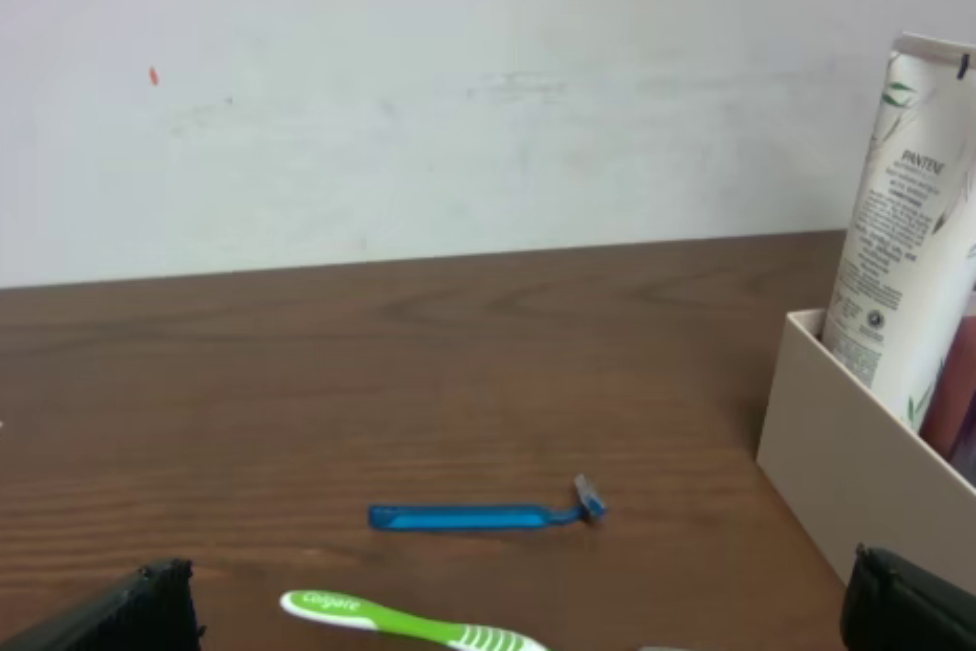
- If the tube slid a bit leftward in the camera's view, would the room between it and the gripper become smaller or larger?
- Smaller
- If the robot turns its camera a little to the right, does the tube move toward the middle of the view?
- Yes
